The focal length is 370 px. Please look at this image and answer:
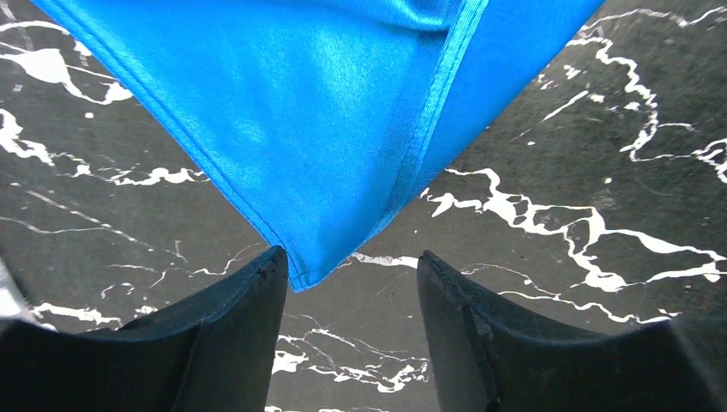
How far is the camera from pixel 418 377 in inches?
8.99

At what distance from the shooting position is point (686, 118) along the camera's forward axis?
14.4cm

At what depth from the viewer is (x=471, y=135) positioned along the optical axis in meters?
0.149

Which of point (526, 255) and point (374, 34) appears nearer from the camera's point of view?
point (374, 34)

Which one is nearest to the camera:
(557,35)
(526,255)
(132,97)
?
(557,35)

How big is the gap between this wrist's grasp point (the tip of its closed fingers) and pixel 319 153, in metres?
0.046

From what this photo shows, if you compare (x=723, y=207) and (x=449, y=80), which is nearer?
(x=449, y=80)

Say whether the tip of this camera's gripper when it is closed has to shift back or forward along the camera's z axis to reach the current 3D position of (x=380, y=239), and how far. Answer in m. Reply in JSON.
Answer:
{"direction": "forward", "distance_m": 0.030}

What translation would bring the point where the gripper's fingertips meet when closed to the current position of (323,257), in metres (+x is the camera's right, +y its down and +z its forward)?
(-0.014, 0.006, 0.034)

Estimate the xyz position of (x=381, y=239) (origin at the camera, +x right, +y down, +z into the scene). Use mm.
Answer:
(12, 15, 180)

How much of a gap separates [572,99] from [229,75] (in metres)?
0.135

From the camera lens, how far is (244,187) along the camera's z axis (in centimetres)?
16.9

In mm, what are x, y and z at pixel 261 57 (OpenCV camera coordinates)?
(-37, -58, 142)

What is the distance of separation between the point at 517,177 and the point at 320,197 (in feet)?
0.286

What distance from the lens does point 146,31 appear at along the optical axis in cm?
13.9

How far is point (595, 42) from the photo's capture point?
13.3 cm

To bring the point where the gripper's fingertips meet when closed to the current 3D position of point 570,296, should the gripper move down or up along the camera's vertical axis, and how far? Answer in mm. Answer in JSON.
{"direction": "down", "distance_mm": 27}

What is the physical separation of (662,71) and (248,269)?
0.164 meters

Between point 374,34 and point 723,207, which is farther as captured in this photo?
point 723,207

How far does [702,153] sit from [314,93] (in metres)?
0.160

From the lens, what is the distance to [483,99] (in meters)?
0.141

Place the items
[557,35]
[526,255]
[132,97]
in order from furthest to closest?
1. [526,255]
2. [132,97]
3. [557,35]

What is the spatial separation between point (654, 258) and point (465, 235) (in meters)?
0.093

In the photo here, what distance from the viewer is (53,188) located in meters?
0.176

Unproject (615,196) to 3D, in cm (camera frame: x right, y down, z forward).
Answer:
(11.4, -0.6, 16.1)

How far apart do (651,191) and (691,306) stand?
0.259 ft

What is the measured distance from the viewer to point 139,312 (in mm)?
215
